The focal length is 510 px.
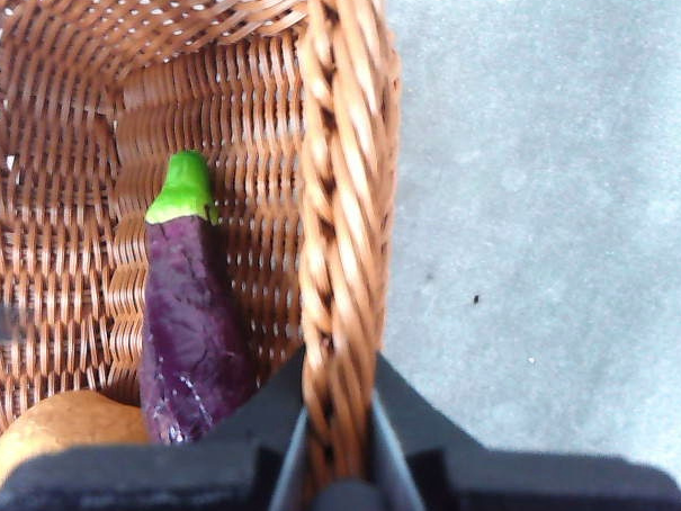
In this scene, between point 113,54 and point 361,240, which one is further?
point 113,54

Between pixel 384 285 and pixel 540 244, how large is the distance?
16.0cm

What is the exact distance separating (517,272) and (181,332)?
0.152 m

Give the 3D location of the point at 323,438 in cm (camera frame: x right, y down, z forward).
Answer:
(-0.3, 3.1, 8.7)

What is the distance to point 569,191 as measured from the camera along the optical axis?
23.0 cm

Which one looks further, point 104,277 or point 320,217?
point 104,277

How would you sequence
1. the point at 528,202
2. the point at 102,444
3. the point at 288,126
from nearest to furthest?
the point at 102,444
the point at 288,126
the point at 528,202

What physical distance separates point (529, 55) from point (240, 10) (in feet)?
0.470

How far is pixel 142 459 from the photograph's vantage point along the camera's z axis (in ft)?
0.186

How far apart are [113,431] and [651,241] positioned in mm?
220

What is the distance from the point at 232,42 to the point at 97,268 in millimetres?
116

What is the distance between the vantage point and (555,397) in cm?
21.9

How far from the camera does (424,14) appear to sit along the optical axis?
10.66 inches

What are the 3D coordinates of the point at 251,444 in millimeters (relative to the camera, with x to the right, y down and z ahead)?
(-13, 28, 76)

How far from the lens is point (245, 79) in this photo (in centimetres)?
19.5

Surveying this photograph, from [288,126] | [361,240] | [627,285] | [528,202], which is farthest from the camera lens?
[528,202]

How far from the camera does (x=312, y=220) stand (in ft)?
0.288

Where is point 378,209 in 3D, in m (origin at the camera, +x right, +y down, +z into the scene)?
(0.007, -0.008, 0.087)

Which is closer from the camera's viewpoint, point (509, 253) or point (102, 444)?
point (102, 444)

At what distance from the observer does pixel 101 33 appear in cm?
20.8

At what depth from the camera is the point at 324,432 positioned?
87mm

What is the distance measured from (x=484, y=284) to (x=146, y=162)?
163mm

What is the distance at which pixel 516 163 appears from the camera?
0.789 feet
